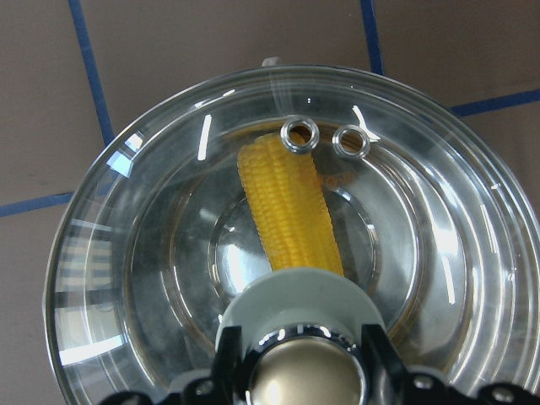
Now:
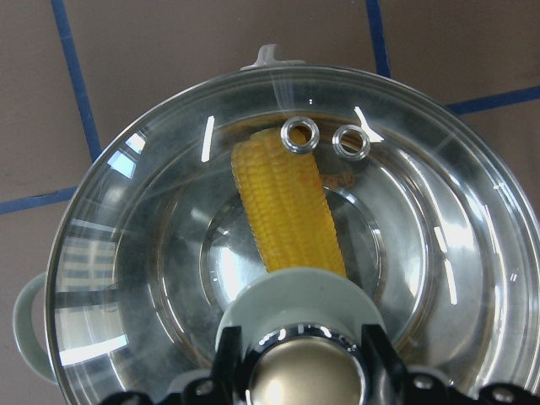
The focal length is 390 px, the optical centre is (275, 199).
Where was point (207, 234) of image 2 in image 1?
[214, 230]
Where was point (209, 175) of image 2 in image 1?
[216, 175]
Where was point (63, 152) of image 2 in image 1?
[83, 154]
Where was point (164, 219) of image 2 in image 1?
[176, 215]
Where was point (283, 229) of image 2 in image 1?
[284, 224]
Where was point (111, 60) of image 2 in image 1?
[127, 69]
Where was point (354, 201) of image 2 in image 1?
[350, 199]
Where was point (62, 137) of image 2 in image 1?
[82, 140]
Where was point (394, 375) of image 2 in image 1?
on the gripper
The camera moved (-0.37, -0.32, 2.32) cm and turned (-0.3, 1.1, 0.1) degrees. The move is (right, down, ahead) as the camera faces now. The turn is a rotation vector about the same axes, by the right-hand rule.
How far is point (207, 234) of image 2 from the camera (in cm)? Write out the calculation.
Same point in image 1: (214, 230)
Lens distortion: small
With the camera's turn undone = (214, 230) rotated by (0.3, -1.1, -0.1) degrees = (206, 228)
Parallax in y = 228 - 234 = -6 px, too small to triangulate
Estimated depth ≈ 26.1 cm
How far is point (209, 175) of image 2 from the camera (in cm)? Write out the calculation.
Same point in image 1: (216, 175)
Lens distortion: small
With the camera's turn undone = (216, 175) rotated by (0.3, -1.1, -0.1) degrees = (208, 173)
Parallax in y = 173 - 175 = -2 px, too small to triangulate
Estimated depth ≈ 22.9 cm
